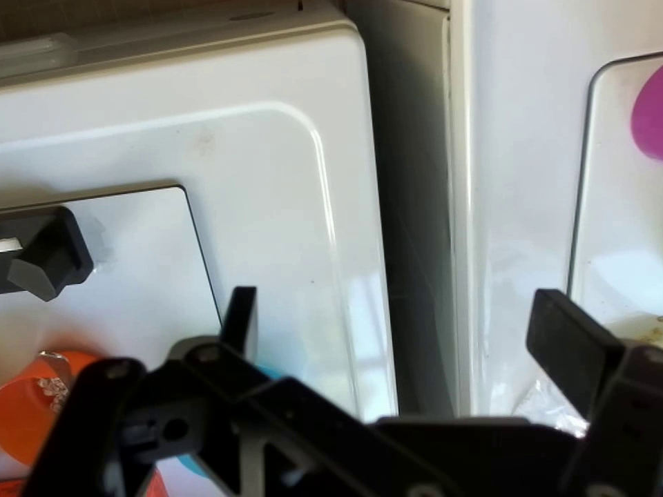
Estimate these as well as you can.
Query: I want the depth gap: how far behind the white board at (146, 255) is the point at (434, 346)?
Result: approx. 15.2 centimetres
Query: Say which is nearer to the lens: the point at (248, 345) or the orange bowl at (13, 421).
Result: the point at (248, 345)
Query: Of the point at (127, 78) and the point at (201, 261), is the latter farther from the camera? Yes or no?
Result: yes
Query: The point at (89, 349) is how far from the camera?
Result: approx. 42.5 centimetres
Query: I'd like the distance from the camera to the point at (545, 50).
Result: approx. 33.8 centimetres
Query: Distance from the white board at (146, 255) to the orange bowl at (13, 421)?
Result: approx. 18.9 centimetres
